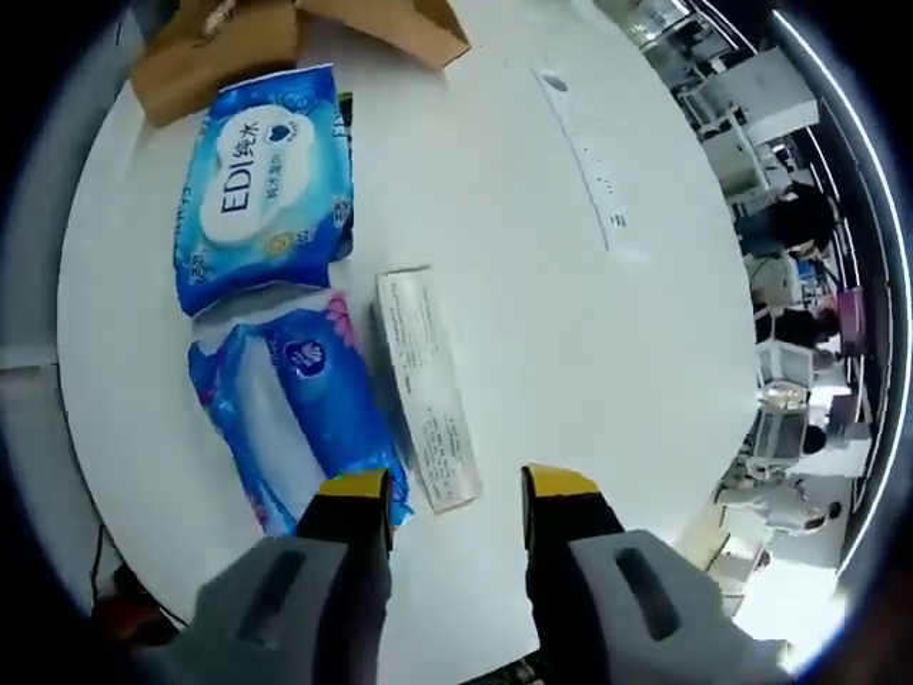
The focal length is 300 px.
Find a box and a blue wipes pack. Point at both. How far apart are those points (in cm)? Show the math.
Box: pixel (407, 313), depth ≈ 13.0 cm
Blue wipes pack: pixel (283, 384), depth ≈ 11.1 cm
Difference across the image ≈ 6.0 cm
Depth difference = 13.0 − 11.1 = 1.9 cm
Straight-line distance = √(difference across the image² + depth difference²) = √(6.0² + 1.9²) = 6.3 cm
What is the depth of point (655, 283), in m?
0.291
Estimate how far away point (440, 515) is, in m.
0.188
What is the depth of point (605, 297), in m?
0.256
